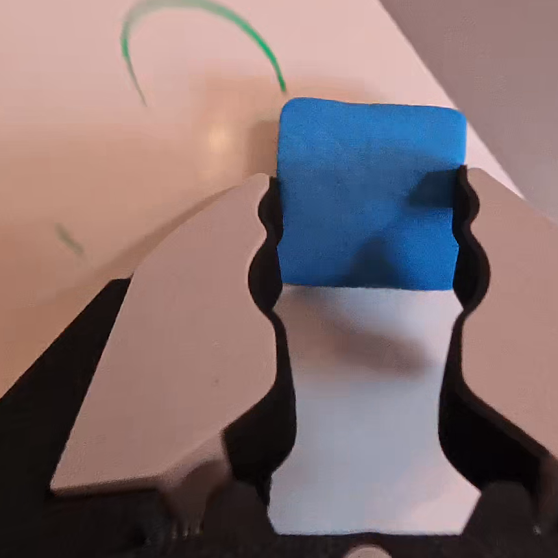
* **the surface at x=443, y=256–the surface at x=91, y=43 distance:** 122 mm
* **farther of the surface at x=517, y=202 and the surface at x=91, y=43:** the surface at x=91, y=43
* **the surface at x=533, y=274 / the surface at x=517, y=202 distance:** 25 mm
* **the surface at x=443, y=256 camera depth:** 132 mm
